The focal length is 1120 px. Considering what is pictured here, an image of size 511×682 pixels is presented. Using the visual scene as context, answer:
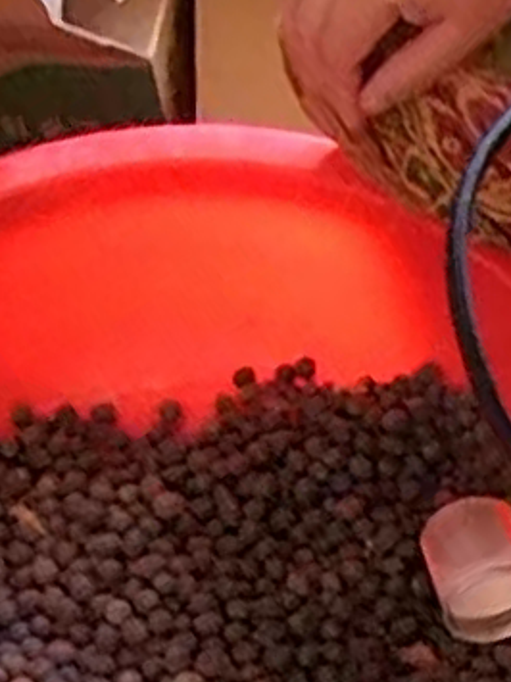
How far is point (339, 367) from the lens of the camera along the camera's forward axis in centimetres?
76.0

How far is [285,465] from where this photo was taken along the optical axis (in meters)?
0.67

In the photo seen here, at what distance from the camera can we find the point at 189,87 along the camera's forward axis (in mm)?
922

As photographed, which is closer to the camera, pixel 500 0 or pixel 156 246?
pixel 500 0

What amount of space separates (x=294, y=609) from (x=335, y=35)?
30.2cm

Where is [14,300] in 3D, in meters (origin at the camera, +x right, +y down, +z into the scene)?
(-0.143, -0.022, 0.701)

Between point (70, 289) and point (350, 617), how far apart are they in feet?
0.85

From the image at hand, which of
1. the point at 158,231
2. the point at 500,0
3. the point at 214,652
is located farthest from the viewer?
the point at 158,231

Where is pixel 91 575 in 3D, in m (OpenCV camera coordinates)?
(-0.092, 0.133, 0.638)

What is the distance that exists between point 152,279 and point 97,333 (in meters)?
0.05

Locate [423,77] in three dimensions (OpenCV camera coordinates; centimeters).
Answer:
(7.4, -11.4, 50.0)

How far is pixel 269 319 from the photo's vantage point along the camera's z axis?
0.74 meters

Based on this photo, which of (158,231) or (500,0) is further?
(158,231)

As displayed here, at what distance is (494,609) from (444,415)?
0.13m

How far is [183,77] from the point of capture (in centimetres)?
90.5

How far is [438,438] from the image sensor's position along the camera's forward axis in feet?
2.15

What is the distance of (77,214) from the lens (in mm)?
681

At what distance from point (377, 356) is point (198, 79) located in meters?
0.29

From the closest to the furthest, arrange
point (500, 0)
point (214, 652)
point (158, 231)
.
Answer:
point (500, 0)
point (214, 652)
point (158, 231)

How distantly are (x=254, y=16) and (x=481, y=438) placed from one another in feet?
1.55

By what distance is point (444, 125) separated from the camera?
0.52 metres

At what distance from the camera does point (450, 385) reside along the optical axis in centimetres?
65.7
